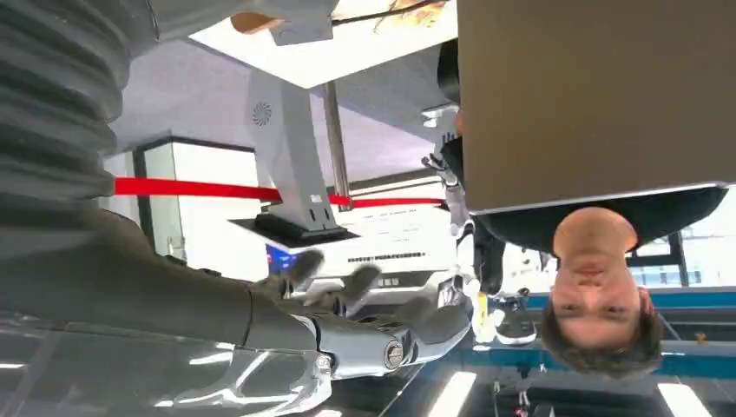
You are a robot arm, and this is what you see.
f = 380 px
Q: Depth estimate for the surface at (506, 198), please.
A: about 0.245m
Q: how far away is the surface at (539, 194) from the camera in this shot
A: about 0.234m
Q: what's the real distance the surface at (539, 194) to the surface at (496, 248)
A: about 1.762m
